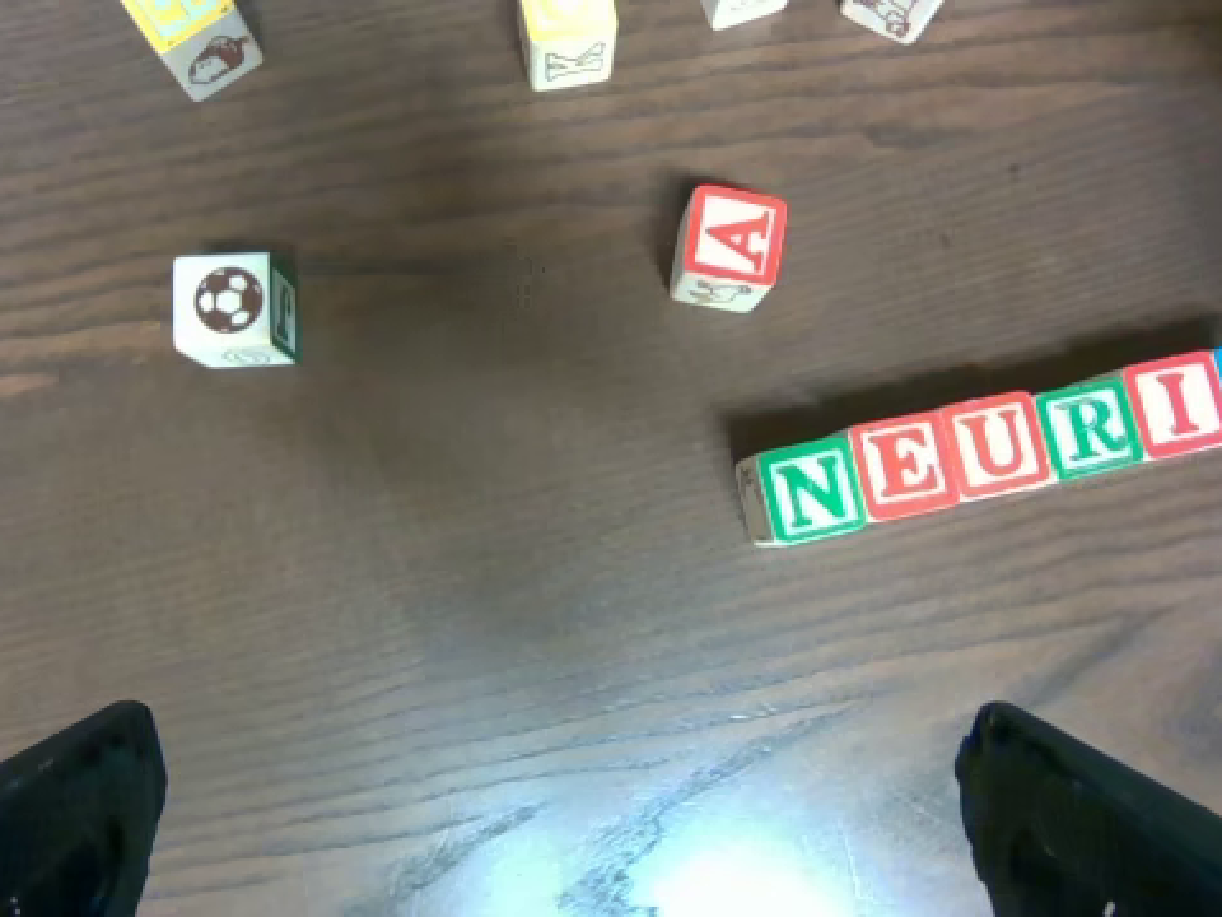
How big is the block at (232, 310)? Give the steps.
True size ≈ 3.7 cm
Edge pixels: (175, 313), (297, 308)
Size in the image = sqrt((297 - 175)^2 + (313 - 308)^2) = 122 px
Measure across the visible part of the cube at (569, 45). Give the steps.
True size ≈ 3.1 cm
Edge pixels: (523, 45), (614, 45)
Size in the image = 614 - 523 = 91 px
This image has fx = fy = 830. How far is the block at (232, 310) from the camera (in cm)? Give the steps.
Distance from the camera = focal length * true size / size in the image = 830 * 3.7 / 122 = 25.2 cm
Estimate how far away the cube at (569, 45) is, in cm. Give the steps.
Distance from the camera = focal length * true size / size in the image = 830 * 3.1 / 91 = 28.3 cm
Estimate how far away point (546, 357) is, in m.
0.286
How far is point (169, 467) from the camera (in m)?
0.280
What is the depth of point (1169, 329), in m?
0.291
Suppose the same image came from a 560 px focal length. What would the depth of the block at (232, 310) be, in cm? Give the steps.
Distance from the camera = focal length * true size / size in the image = 560 * 3.7 / 122 = 17.0 cm
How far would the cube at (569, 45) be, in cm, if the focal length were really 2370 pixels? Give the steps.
Distance from the camera = focal length * true size / size in the image = 2370 * 3.1 / 91 = 80.7 cm
